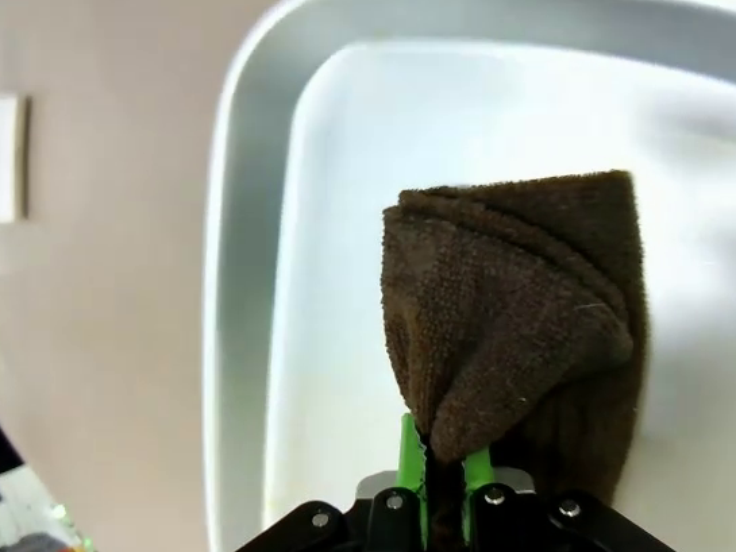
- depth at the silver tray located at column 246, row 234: 0.182 metres.
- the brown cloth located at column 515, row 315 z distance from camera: 0.113 metres.
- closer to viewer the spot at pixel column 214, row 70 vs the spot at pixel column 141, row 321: The spot at pixel column 214, row 70.
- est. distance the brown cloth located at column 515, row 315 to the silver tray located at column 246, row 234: 0.109 metres.
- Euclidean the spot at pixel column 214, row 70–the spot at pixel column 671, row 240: 0.188 metres.
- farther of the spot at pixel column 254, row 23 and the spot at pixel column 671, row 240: The spot at pixel column 254, row 23.
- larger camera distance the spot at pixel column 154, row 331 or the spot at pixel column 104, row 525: The spot at pixel column 104, row 525.
